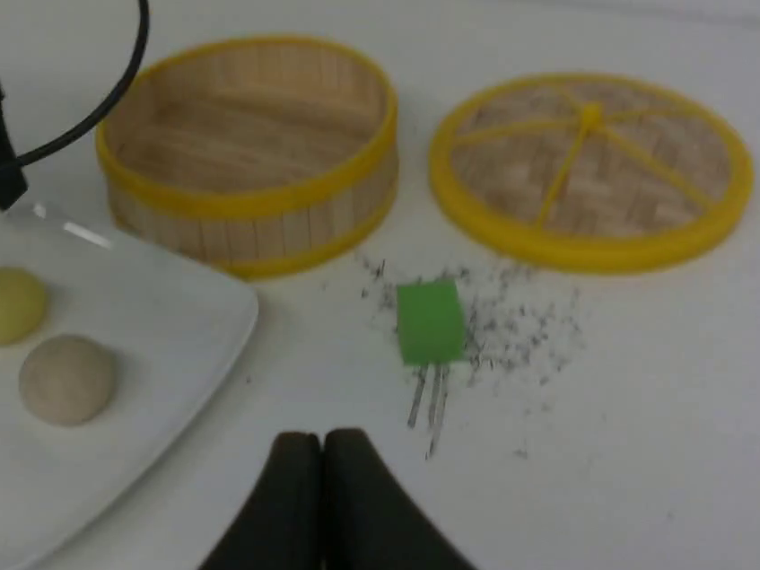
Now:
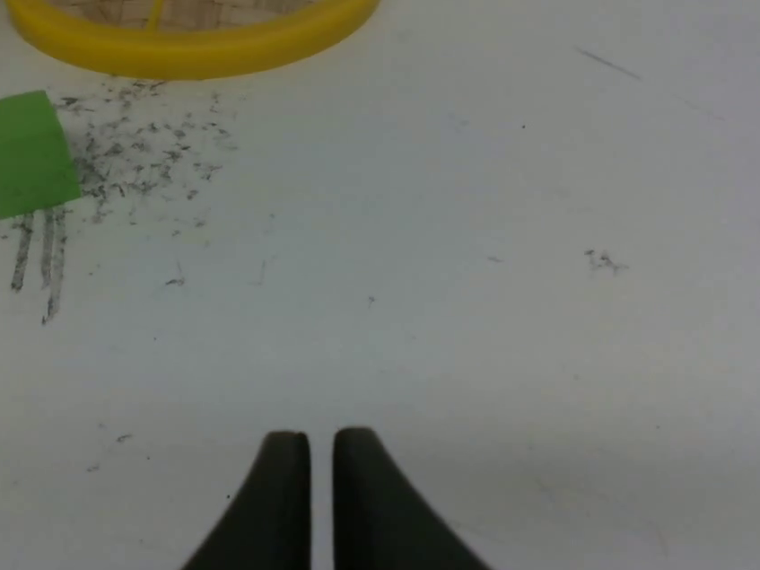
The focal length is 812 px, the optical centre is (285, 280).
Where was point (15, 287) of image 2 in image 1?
[410, 424]
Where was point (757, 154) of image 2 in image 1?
out of view
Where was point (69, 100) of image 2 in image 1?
[463, 271]
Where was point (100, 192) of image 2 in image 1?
[475, 360]
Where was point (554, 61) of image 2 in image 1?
out of view
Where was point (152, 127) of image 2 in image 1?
[521, 311]
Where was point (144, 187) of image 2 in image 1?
[509, 364]
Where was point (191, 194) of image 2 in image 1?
[543, 380]
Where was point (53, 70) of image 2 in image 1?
[455, 239]
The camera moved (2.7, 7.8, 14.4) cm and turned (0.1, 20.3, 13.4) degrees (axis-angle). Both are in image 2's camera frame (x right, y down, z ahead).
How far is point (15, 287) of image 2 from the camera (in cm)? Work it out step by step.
In image 1: (410, 424)
Lens distortion: small
With the camera's turn undone = (410, 424) rotated by (-0.1, -20.3, -13.4) degrees = (152, 427)
Disparity in y = 427 − 287 = 140 px
Pixels from centre = 427 − 280 = 147 px
Depth = (focal length × move down − pixels from centre × move ahead) ÷ disparity = (812 × 7.8 − 147 × 14.4) ÷ 140 = (6333.6 − 2116.8) ÷ 140 = 4216.8 ÷ 140 = 30.1 cm
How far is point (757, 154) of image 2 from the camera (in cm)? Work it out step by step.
In image 1: out of view, so can't triangulate
Estimated depth ≈ 35.6 cm
